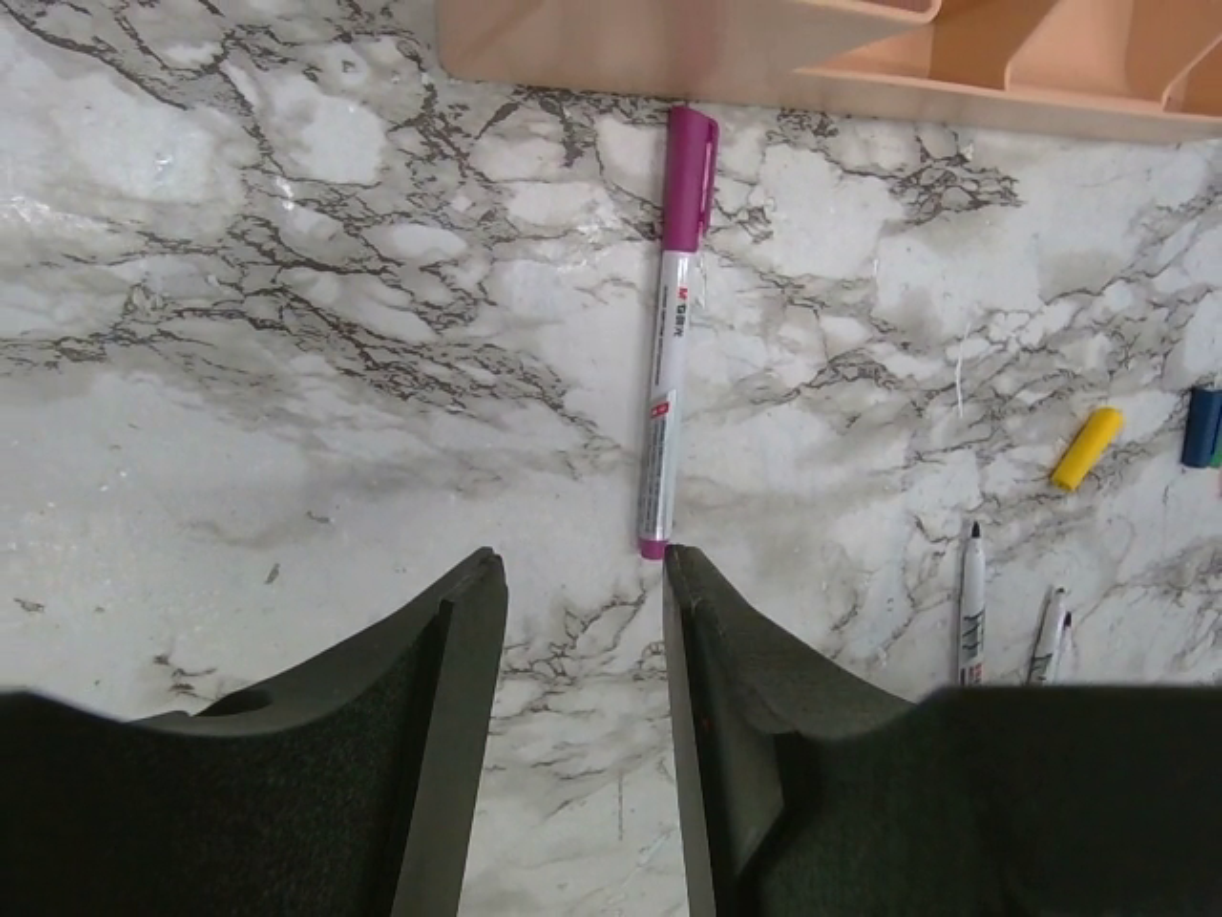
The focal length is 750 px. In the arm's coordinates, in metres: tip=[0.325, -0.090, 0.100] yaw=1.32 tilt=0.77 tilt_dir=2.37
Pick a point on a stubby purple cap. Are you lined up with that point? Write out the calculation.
Stubby purple cap: at (694, 132)
Spot straight below the gripper: (467, 472)
Offset right in the picture ≈ 0.069 m
Offset up in the picture ≈ 0.099 m
Picture right, in the arm's axes = (cos(yaw), sin(yaw)) = (cos(1.32), sin(1.32)) = (0.248, 0.969)
Picture up, in the arm's axes = (-sin(yaw), cos(yaw)) = (-0.969, 0.248)
Move = offset right * picture right + offset up * picture up = 0.069 * (0.248, 0.969) + 0.099 * (-0.969, 0.248) = (-0.079, 0.091) m
Goal = tip + move = (0.325, -0.090) + (-0.079, 0.091) = (0.246, 0.001) m
Distance to move = sqrt((-0.079)^2 + 0.091^2) = 0.121 m
Lined up (within 0.02 m)? 0.121 >= 0.02, so no
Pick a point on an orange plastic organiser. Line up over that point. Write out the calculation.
Orange plastic organiser: at (1089, 67)
Spot straight below the gripper: (467, 472)
Offset right in the picture ≈ 0.219 m
Offset up in the picture ≈ 0.129 m
Picture right, in the arm's axes = (cos(yaw), sin(yaw)) = (cos(1.32), sin(1.32)) = (0.248, 0.969)
Picture up, in the arm's axes = (-sin(yaw), cos(yaw)) = (-0.969, 0.248)
Move = offset right * picture right + offset up * picture up = 0.219 * (0.248, 0.969) + 0.129 * (-0.969, 0.248) = (-0.071, 0.244) m
Goal = tip + move = (0.325, -0.090) + (-0.071, 0.244) = (0.254, 0.154) m
Distance to move = sqrt((-0.071)^2 + 0.244^2) = 0.254 m
Already lined up (within 0.02 m)? 0.254 >= 0.02, so no
